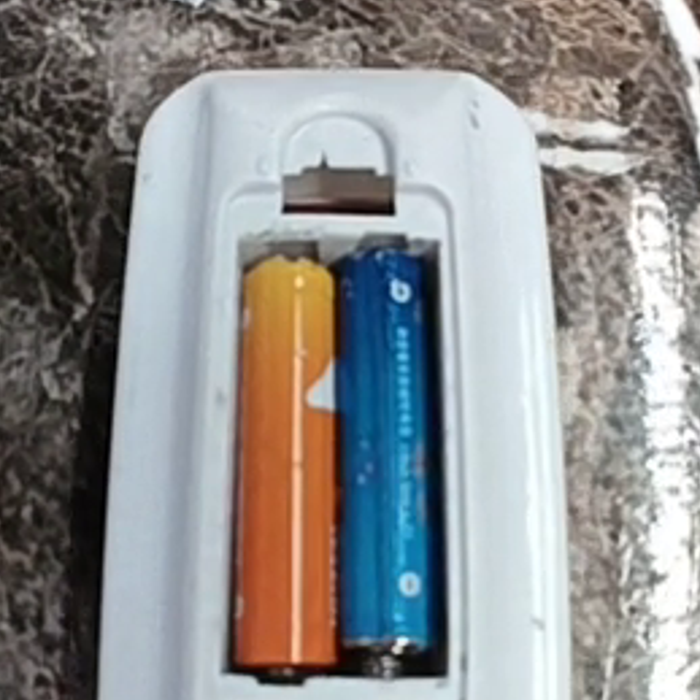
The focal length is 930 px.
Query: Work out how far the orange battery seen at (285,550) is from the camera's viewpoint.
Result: Looks like 9 cm.
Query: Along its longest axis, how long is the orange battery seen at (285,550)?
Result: Looks like 4 cm.
